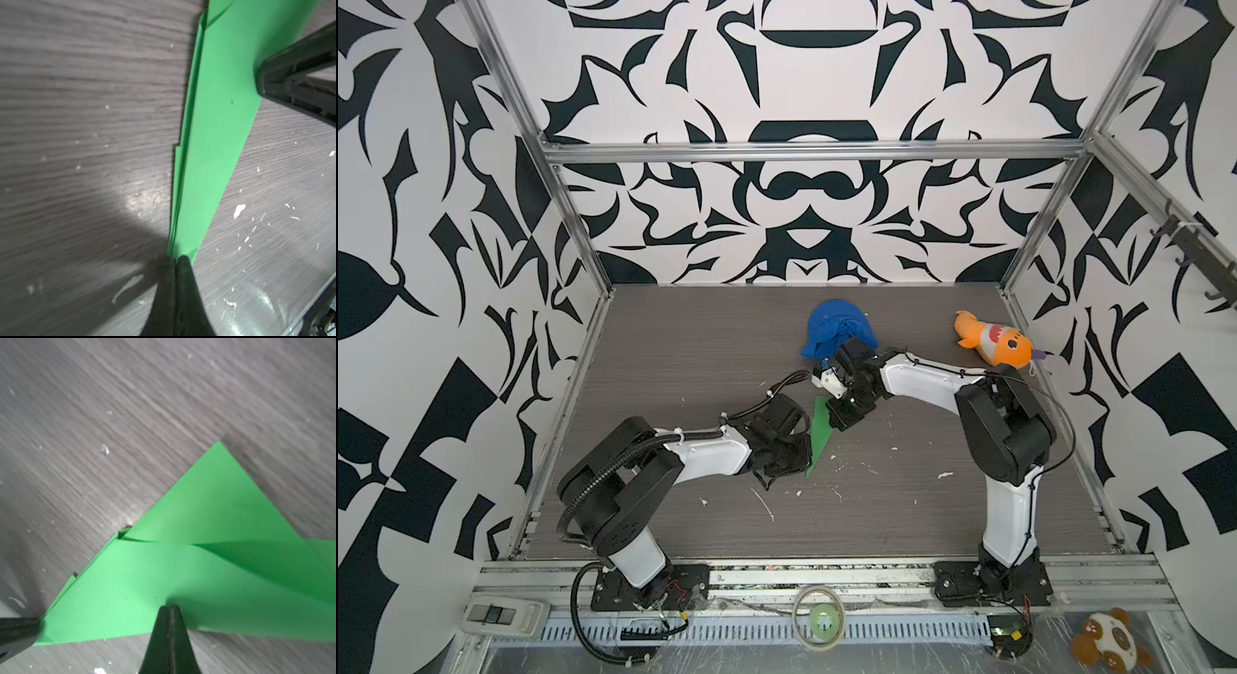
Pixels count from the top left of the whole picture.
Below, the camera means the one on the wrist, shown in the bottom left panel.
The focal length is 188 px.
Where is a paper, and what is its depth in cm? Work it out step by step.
Location: (220, 571)
Opposite edges: (228, 633), (229, 452)
Size in pixels = √((229 - 228)² + (633 - 452)²) = 181 px
Physical size ≈ 7.5 cm
Distance = focal length × physical size / size in pixels = 188 × 7.5 / 181 = 7.8 cm
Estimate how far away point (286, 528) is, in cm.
7.1
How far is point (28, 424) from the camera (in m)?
0.098
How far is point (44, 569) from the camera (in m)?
0.118
